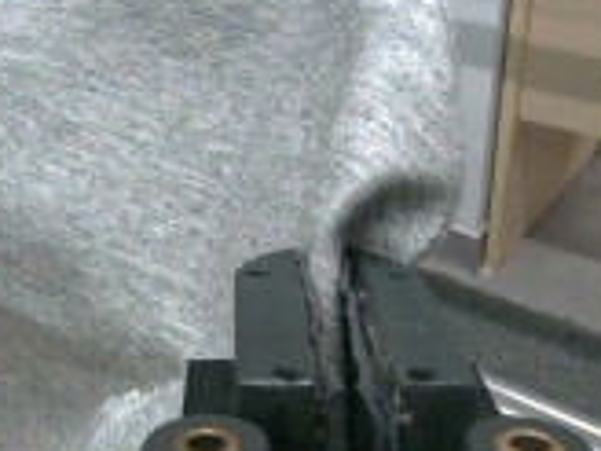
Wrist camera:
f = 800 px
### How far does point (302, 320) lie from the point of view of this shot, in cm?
Estimated at 9.3 centimetres.

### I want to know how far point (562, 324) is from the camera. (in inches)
Depth: 56.1 inches.

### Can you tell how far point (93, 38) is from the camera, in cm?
About 18.1 centimetres.

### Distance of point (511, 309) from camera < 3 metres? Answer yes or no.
Yes

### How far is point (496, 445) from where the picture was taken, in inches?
Estimated at 2.8 inches.

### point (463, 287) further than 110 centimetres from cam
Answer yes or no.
Yes

